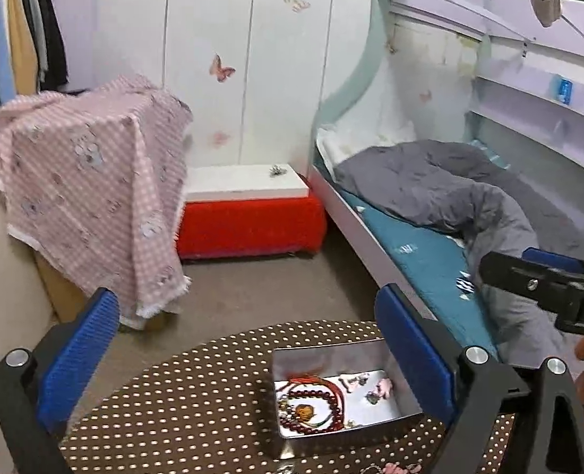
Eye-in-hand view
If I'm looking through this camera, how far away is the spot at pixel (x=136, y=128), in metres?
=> I'd estimate 0.739 metres.
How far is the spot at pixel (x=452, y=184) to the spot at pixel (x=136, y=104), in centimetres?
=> Somewhere around 118.7 centimetres.
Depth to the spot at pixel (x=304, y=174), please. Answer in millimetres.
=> It's 1792 millimetres away.
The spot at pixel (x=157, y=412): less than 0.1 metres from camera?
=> no
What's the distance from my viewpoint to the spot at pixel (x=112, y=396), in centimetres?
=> Its depth is about 27.6 centimetres.
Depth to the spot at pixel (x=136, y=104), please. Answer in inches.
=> Somewhere near 33.1 inches.
